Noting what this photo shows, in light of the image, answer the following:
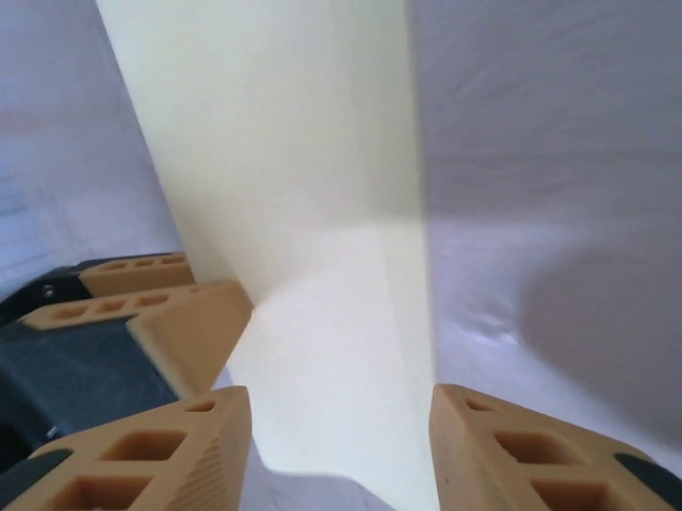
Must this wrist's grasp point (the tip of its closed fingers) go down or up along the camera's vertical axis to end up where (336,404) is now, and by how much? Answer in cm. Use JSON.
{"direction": "down", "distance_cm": 2.7}

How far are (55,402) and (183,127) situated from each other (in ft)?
0.304

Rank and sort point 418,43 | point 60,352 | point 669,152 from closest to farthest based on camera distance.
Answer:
point 669,152 < point 418,43 < point 60,352

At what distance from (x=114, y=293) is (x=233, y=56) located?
0.106 metres

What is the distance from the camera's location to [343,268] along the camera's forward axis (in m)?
0.131

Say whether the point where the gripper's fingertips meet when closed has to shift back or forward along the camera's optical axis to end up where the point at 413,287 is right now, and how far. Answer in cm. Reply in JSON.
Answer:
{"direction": "forward", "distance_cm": 2.0}

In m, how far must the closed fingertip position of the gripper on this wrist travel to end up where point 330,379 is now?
0.071

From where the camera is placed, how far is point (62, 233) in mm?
456

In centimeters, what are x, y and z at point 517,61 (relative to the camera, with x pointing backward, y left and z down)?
(-7.5, -3.2, -3.4)

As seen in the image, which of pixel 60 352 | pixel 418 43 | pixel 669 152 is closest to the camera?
pixel 669 152

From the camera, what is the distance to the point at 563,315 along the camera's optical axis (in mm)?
87

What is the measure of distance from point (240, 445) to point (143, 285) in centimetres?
10.5

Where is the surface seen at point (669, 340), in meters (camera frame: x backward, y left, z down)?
(-0.074, -0.059, 0.016)

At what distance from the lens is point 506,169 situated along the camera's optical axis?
3.29 inches

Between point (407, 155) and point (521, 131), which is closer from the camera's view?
point (521, 131)

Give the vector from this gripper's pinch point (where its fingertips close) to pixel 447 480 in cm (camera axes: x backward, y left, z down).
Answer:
(1.1, -2.1, 1.2)

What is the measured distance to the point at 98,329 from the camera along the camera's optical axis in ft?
0.371

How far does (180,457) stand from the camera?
2.49 inches

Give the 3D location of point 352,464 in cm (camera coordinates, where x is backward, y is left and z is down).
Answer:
(-17.9, -0.6, 9.1)

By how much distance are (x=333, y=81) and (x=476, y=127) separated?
0.040m

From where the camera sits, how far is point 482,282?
0.321 feet

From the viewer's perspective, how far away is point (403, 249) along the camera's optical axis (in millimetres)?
111

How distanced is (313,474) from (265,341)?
86 millimetres

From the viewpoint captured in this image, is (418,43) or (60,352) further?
(60,352)

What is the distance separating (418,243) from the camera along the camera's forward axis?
0.351 ft

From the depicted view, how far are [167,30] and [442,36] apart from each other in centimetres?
9.3

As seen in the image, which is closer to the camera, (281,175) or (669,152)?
(669,152)
